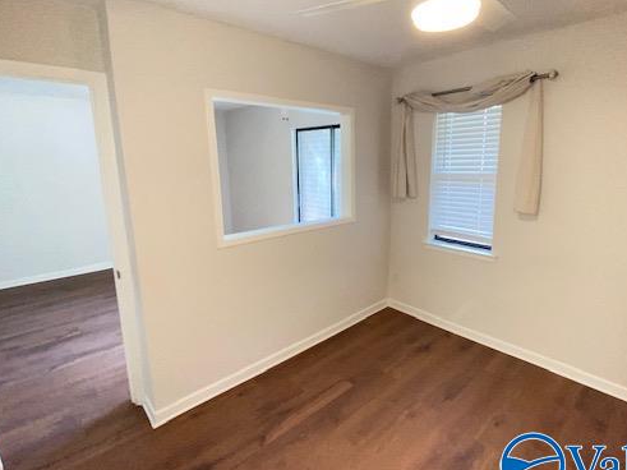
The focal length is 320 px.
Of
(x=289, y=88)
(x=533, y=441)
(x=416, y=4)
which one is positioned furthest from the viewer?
(x=289, y=88)

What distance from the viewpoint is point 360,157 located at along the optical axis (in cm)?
286

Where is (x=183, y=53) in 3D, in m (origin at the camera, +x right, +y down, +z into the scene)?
(-0.72, -1.03, 1.81)

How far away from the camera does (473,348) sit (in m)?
2.65

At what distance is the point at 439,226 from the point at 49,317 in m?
4.03

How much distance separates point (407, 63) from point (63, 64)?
2.43 meters

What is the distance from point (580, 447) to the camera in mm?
1725

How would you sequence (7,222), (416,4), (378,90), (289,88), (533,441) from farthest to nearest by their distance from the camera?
(7,222), (378,90), (289,88), (533,441), (416,4)

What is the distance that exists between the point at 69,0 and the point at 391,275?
314cm

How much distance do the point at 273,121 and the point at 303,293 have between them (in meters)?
2.64

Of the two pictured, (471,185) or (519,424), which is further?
(471,185)

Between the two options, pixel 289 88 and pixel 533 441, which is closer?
pixel 533 441

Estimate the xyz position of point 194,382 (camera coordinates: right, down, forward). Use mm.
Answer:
(-745, 939, 2220)

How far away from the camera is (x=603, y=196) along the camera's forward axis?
1.87 m

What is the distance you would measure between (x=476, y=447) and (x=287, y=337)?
1.46 metres

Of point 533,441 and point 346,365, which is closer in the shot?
point 533,441

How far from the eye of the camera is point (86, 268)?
500cm

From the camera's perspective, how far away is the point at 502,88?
2109 millimetres

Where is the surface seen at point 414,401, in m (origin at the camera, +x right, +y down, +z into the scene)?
(0.68, 1.08, 2.14)

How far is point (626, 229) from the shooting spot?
1819 mm

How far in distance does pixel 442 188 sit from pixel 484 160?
434mm

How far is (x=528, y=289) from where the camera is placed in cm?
234

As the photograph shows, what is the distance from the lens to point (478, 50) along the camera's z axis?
2.28 metres
